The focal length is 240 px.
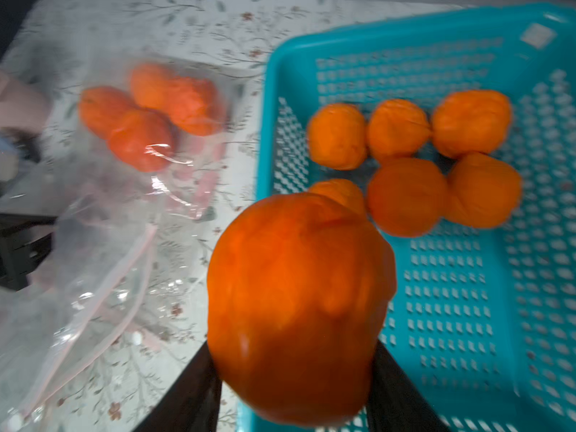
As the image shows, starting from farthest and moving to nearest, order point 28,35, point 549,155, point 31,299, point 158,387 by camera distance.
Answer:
point 28,35
point 31,299
point 158,387
point 549,155

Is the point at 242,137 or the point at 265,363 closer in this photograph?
the point at 265,363

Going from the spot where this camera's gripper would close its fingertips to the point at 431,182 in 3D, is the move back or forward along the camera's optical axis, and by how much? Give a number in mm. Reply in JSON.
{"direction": "forward", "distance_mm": 115}

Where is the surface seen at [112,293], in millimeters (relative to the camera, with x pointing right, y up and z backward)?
(-231, -95, -328)

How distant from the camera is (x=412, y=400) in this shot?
0.062 metres

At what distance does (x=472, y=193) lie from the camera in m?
0.211

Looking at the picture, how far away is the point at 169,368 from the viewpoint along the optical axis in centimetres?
29.0

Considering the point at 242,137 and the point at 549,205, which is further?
the point at 242,137

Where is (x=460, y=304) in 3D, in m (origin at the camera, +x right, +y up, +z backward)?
(0.176, -0.083, -0.240)

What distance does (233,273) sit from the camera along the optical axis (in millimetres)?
77

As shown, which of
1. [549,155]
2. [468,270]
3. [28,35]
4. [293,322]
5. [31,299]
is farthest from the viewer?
[28,35]

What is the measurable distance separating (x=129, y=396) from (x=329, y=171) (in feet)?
1.124

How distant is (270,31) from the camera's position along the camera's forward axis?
1.256ft

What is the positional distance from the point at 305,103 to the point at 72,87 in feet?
1.473

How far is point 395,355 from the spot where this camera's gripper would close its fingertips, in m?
0.198

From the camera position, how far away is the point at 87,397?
30.2 cm

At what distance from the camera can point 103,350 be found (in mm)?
312

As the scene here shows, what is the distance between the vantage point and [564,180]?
185mm

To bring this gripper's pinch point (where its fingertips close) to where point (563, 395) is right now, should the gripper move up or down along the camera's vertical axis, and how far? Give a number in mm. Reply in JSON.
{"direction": "down", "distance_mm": 78}

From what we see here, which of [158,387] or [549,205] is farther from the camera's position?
[158,387]

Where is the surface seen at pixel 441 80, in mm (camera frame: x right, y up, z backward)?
(168, 138, -256)

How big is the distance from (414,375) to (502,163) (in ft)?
0.666

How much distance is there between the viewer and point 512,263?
229 mm

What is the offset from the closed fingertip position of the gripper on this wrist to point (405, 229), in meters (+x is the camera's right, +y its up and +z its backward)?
(0.105, 0.037, -0.126)

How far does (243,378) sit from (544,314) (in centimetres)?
26.4

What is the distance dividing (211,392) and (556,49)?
33.1cm

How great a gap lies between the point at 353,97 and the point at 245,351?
28.3 centimetres
